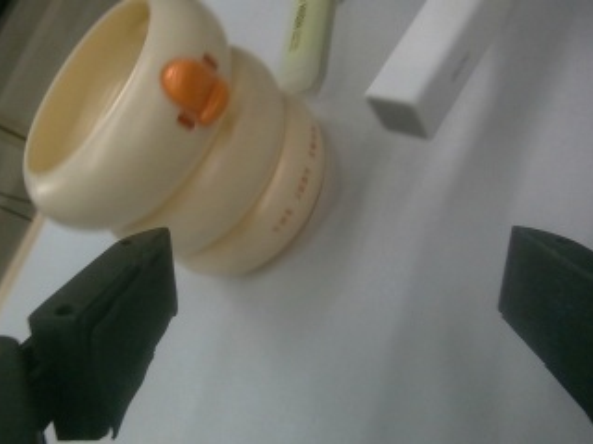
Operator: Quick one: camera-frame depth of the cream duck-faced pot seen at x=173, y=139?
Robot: 128 mm
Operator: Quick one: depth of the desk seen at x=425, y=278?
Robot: 151 mm
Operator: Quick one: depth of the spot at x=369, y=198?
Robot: 179 mm
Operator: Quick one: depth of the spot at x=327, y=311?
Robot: 170 mm
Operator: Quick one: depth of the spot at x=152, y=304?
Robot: 82 mm
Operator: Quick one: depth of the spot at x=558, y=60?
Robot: 152 mm
